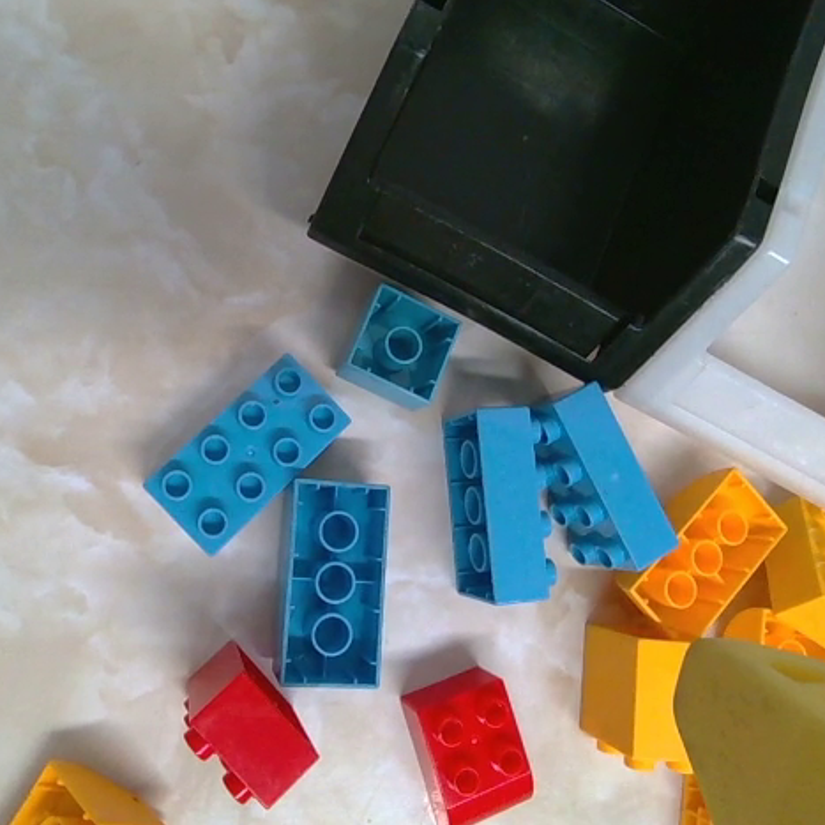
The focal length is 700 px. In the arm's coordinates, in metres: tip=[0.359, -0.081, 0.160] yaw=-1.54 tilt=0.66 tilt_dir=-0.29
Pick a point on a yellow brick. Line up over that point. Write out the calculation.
Yellow brick: pixel (824, 576)
Where the gripper would land: (228, 586)
Offset right in the image ≈ 0.202 m
Offset up in the image ≈ 0.003 m
Image right, in the arm's axes = (cos(yaw), sin(yaw)) = (cos(-1.54), sin(-1.54)) = (0.031, -1.000)
Image up, in the arm's axes = (-sin(yaw), cos(yaw)) = (1.000, 0.031)
Move = offset right · image right + offset up · image up = 0.202 · (0.031, -1.000) + 0.003 · (1.000, 0.031) = (0.009, -0.202) m
Goal = tip + move = (0.359, -0.081) + (0.009, -0.202) = (0.368, -0.283) m
Length of the move = √(0.009² + (-0.202)²) = 0.202 m
Already lined up (within 0.02 m)? 0.202 ≥ 0.02, so no
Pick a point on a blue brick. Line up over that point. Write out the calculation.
Blue brick: pixel (227, 474)
Where the gripper would land: (228, 586)
Offset right in the image ≈ -0.004 m
Offset up in the image ≈ 0.036 m
Image right, in the arm's axes = (cos(yaw), sin(yaw)) = (cos(-1.54), sin(-1.54)) = (0.031, -1.000)
Image up, in the arm's axes = (-sin(yaw), cos(yaw)) = (1.000, 0.031)
Move = offset right · image right + offset up · image up = -0.004 · (0.031, -1.000) + 0.036 · (1.000, 0.031) = (0.036, 0.005) m
Goal = tip + move = (0.359, -0.081) + (0.036, 0.005) = (0.395, -0.076) m
Length of the move = √(0.036² + 0.005²) = 0.036 m
Already lined up (within 0.02 m)? 0.036 ≥ 0.02, so no
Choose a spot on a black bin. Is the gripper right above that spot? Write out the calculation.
Black bin: pixel (564, 161)
Where the gripper would land: (228, 586)
Offset right in the image ≈ 0.130 m
Offset up in the image ≈ 0.167 m
Image right, in the arm's axes = (cos(yaw), sin(yaw)) = (cos(-1.54), sin(-1.54)) = (0.031, -1.000)
Image up, in the arm's axes = (-sin(yaw), cos(yaw)) = (1.000, 0.031)
Move = offset right · image right + offset up · image up = 0.130 · (0.031, -1.000) + 0.167 · (1.000, 0.031) = (0.171, -0.125) m
Goal = tip + move = (0.359, -0.081) + (0.171, -0.125) = (0.530, -0.206) m
Length of the move = √(0.171² + (-0.125)²) = 0.212 m
Lined up (within 0.02 m)? 0.212 ≥ 0.02, so no
